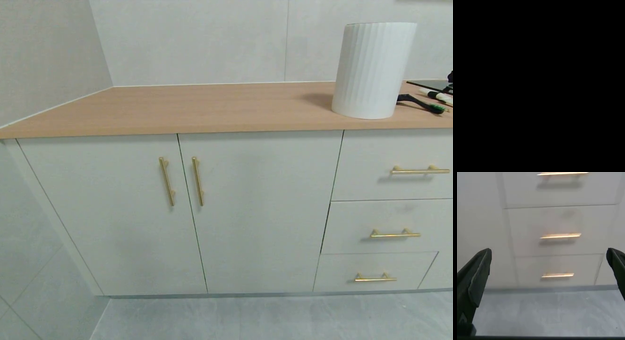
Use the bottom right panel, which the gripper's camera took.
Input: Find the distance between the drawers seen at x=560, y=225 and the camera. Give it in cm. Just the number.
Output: 62.5
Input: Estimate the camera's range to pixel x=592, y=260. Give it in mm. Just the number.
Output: 763
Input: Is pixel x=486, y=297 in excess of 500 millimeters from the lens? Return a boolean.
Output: True
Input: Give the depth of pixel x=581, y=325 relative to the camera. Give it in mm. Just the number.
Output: 744
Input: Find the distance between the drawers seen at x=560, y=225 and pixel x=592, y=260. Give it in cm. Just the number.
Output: 26.8
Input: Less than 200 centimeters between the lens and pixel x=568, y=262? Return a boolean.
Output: True
